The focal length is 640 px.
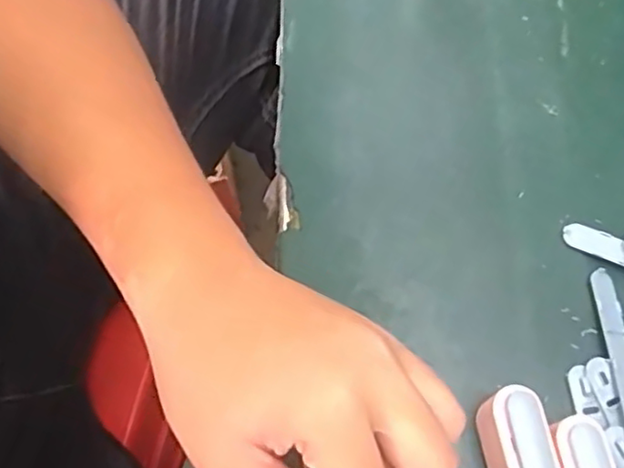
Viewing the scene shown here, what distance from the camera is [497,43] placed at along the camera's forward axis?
405mm

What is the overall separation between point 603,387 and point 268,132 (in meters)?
0.323

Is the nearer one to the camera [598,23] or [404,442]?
[404,442]

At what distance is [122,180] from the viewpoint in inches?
10.57

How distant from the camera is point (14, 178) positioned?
0.459 m

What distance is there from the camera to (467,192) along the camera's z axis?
1.200ft

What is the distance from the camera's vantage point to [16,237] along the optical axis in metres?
0.443

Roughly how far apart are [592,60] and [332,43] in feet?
0.543

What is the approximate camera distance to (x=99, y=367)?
0.529m

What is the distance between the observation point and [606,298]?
33.5 centimetres

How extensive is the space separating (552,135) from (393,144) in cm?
9.8

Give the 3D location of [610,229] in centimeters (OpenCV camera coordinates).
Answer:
(16.9, -0.2, 35.0)

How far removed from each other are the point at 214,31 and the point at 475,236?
270 mm

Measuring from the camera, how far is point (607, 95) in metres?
0.390

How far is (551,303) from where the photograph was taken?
1.117ft

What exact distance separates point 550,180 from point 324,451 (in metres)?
0.226

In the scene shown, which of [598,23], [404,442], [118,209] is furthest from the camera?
[598,23]

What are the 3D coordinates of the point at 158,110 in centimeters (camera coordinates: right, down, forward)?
(-7.0, -5.7, 30.6)

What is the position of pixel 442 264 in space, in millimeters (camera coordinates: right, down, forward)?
(72, 17, 351)

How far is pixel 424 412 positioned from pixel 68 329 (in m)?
0.306

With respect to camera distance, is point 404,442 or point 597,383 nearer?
point 404,442

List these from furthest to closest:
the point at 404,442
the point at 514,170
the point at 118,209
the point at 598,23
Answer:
1. the point at 598,23
2. the point at 514,170
3. the point at 118,209
4. the point at 404,442

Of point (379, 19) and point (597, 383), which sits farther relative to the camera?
point (379, 19)
